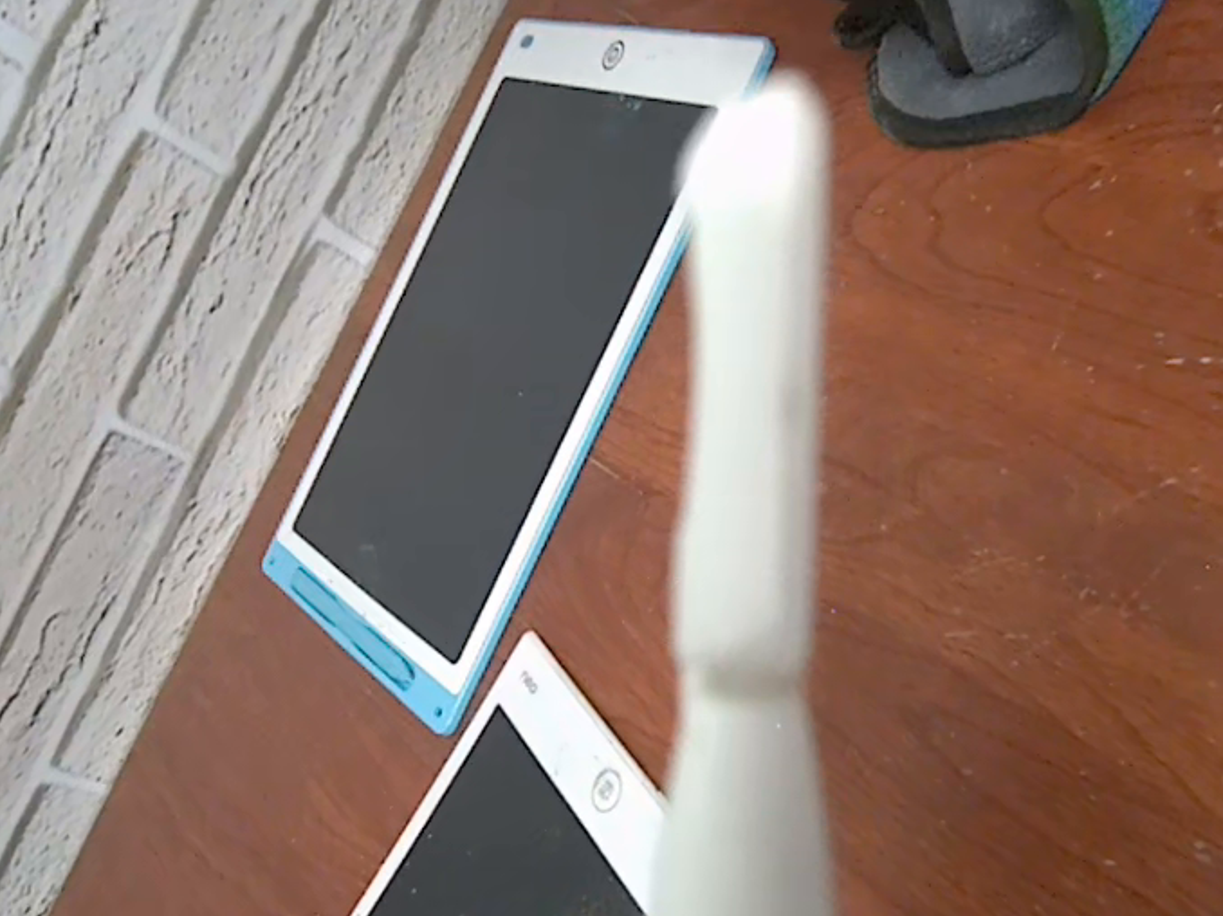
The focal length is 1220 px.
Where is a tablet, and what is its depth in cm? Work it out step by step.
Location: (538, 265)
Edge pixels: (356, 653), (648, 31)
Apparent span = sqrt((648 - 356)^2 + (653 - 31)^2) = 687 px
True span ≈ 28.1 cm
Distance = focal length * true span / apparent span = 1220 * 28.1 / 687 = 49.9 cm
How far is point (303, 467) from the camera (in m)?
0.61
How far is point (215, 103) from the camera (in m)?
0.58
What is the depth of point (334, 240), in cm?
64.0
